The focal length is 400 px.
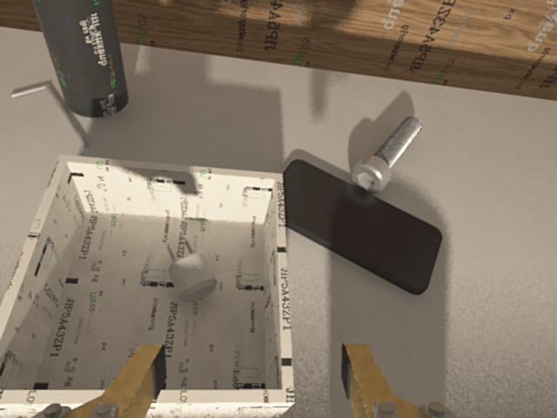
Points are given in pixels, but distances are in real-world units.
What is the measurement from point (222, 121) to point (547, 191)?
1.079 feet

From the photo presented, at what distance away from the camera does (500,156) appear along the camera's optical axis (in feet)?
1.359

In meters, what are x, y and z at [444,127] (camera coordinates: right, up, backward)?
(0.179, 0.088, -0.426)

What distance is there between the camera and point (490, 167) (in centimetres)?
40.1

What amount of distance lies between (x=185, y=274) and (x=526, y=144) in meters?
0.393

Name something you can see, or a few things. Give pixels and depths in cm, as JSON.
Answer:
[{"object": "bolt", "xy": [379, 164], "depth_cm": 33.1}, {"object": "plug", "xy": [191, 275], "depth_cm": 25.2}, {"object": "hex key", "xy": [58, 105], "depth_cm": 34.5}, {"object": "can", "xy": [85, 55], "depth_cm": 29.5}, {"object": "bin", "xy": [130, 299], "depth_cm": 25.8}, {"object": "phone", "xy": [360, 226], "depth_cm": 31.8}]

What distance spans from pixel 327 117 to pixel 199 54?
0.512 ft

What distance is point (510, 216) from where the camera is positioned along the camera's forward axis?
365 millimetres

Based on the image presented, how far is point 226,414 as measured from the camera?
20.7 cm

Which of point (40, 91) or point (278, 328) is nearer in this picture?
point (278, 328)

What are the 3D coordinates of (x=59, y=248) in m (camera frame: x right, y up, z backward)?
(-0.135, -0.024, -0.244)

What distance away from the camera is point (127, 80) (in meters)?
0.384

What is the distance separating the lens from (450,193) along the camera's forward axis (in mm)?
369

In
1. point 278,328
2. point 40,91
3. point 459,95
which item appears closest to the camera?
point 278,328

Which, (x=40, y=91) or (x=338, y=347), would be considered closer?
(x=338, y=347)

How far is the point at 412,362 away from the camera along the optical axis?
268 mm

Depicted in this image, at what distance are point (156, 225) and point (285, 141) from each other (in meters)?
0.146

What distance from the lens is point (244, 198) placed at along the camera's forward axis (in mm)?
282
